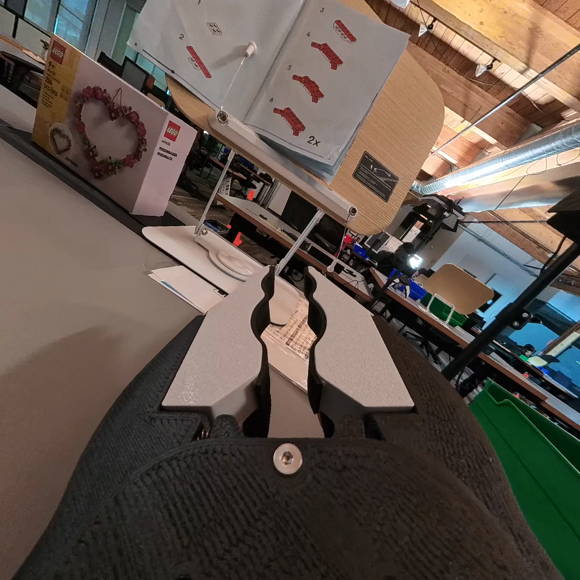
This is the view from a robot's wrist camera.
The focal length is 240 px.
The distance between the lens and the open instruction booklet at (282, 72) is 27.5 centimeters.
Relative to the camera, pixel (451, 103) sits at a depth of 346.1 centimeters.
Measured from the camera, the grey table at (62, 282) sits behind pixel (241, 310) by 8.3 centimeters.
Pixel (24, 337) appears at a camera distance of 13.6 centimeters.
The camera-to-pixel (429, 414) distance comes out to 6.2 centimeters.
